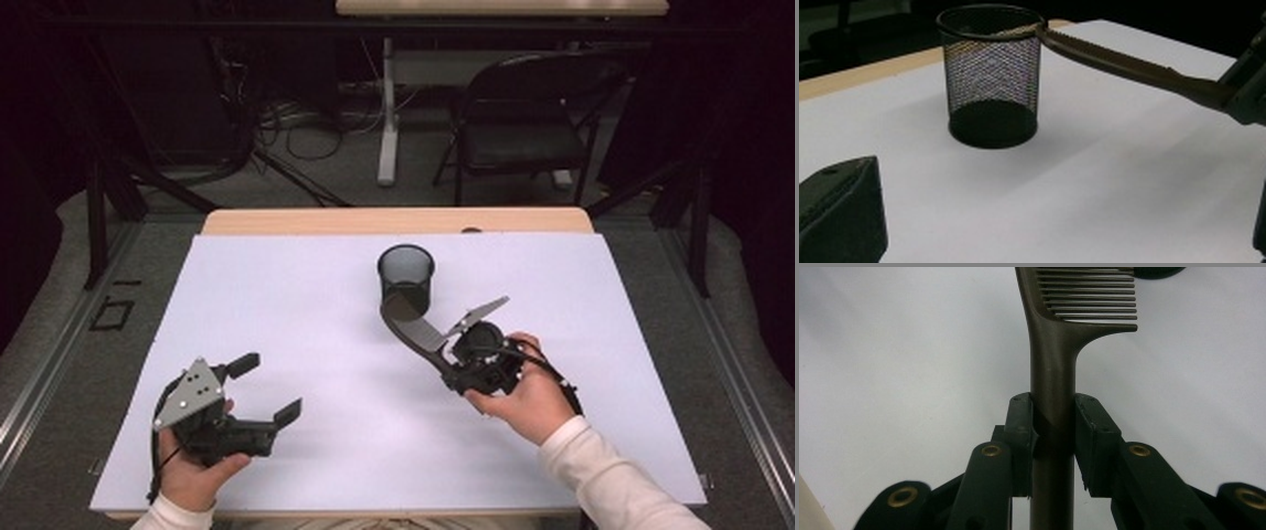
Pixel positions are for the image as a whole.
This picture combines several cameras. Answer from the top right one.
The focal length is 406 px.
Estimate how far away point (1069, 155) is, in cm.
34.9
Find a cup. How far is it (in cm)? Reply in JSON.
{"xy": [991, 77], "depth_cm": 31.3}
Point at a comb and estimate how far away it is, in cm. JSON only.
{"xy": [1125, 64], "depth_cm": 24.7}
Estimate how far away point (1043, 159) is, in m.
0.342
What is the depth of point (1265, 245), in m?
0.094
